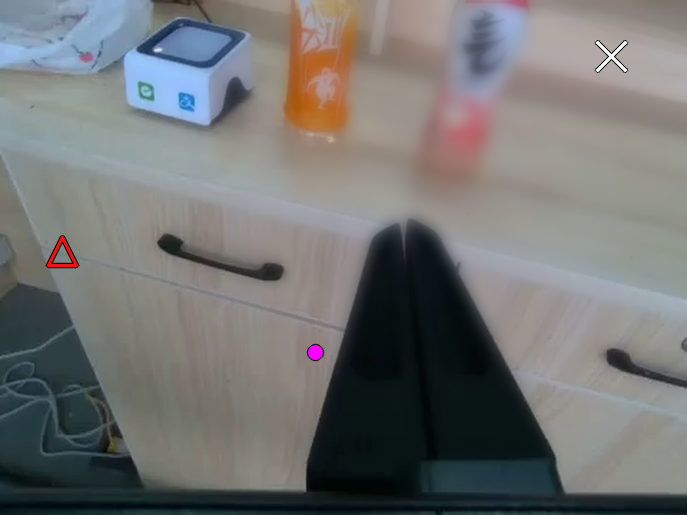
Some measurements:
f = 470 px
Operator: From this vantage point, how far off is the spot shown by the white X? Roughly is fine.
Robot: Approx. 70 centimetres
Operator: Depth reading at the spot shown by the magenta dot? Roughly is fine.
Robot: Approx. 52 centimetres
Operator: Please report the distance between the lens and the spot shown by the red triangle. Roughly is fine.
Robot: Approx. 50 centimetres
